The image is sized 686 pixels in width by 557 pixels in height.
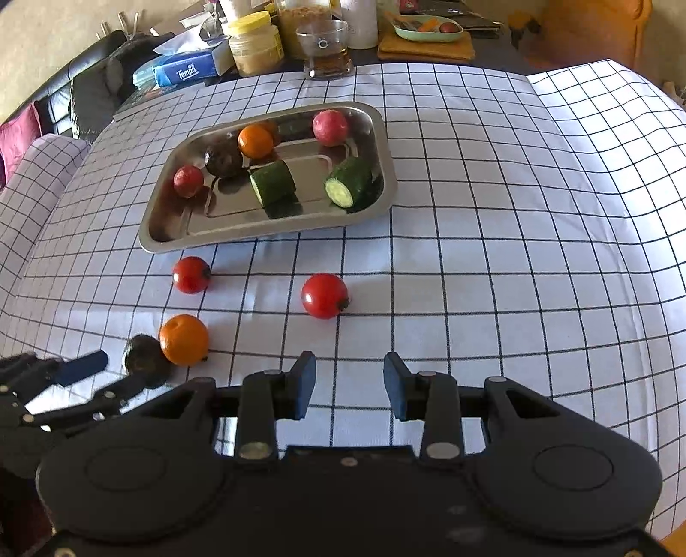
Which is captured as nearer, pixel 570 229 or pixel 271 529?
pixel 271 529

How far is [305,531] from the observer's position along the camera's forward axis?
3.7 cm

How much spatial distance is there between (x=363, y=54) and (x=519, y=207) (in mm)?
412

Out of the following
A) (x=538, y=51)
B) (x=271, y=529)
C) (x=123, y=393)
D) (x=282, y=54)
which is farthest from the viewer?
(x=538, y=51)

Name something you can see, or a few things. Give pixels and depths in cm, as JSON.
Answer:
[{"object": "dark avocado", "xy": [142, 359], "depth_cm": 21.3}, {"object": "steel tray", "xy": [150, 239], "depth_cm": 26.4}]

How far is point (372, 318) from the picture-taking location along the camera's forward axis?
0.797 feet

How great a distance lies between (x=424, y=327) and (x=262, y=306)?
5.16 inches

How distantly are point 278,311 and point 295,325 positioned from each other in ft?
0.066

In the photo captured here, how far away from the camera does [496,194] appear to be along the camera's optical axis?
29.0 centimetres

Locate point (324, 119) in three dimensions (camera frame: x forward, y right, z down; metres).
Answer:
(0.309, -0.029, -0.172)

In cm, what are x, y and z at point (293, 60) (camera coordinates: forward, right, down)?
(47.6, -10.7, -40.4)

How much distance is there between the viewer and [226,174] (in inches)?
12.83

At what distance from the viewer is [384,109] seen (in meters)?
0.371

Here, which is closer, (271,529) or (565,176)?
(271,529)

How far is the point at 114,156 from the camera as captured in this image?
417mm

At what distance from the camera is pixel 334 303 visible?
0.745 ft

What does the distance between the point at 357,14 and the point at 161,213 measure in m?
0.473

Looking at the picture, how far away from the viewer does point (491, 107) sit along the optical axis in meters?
0.365
